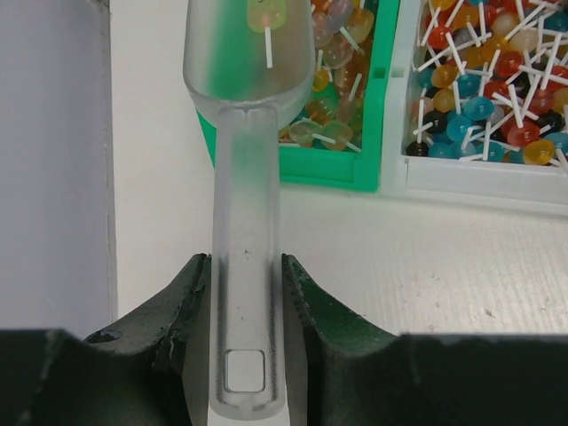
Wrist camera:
Query: Tell me: the surface at column 269, row 310 or the surface at column 99, row 126, which is nearer the camera?
Result: The surface at column 269, row 310.
Query: In this picture, how far from the camera is the surface at column 532, row 74? Measure in centimeters.
Result: Around 24.0 cm.
Query: What depth does the camera see the surface at column 320, row 193 at? Measure in centimeters.
Result: Around 30.3 cm.
Query: which is nearer, the surface at column 128, row 347 or the surface at column 223, row 342
Result: The surface at column 128, row 347.
Query: Judging from the image, how far is the surface at column 99, row 126 from the surface at column 269, row 310? Measure in centimeters.
Result: Around 38.9 cm.
Query: How far into the scene is the surface at column 224, row 71, counting from the camera? Measure in centimeters.
Result: Around 15.6 cm.
Query: distance the surface at column 532, row 74 and the surface at column 128, row 347
Measure in centimeters.
Result: Around 27.1 cm.
